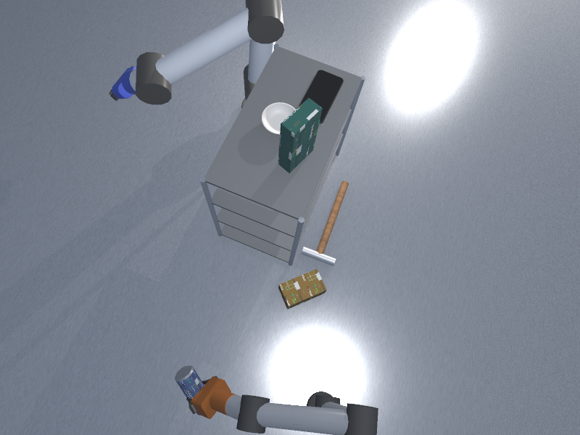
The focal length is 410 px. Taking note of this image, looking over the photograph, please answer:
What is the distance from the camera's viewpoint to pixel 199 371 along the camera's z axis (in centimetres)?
119.6

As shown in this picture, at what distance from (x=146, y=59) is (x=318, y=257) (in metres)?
0.764

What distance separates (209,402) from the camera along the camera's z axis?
40.03 inches

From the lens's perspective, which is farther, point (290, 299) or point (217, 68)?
point (217, 68)

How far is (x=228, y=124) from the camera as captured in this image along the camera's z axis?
4.894ft

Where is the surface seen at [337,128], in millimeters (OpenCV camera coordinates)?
(119, -223, 1032)

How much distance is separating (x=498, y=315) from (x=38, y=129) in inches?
65.61

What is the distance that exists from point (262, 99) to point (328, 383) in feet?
2.698

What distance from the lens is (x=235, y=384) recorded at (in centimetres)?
119.0

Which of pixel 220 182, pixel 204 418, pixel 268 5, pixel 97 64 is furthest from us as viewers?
pixel 97 64

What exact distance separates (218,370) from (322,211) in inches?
23.55

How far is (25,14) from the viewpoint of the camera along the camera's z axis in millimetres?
1609

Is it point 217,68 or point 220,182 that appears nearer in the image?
point 220,182

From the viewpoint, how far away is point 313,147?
991 millimetres

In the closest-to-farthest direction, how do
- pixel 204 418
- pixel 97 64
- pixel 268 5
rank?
pixel 268 5, pixel 204 418, pixel 97 64

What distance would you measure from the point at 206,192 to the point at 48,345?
68.5 cm

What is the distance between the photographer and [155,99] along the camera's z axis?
117.4cm

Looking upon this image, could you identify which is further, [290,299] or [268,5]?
[290,299]

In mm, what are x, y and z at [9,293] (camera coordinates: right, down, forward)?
(-844, 230, 1240)

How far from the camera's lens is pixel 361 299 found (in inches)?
51.13

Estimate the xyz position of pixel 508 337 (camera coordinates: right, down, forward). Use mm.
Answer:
(682, 374, 1284)

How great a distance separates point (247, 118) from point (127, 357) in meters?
0.770

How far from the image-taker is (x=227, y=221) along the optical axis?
1212 mm
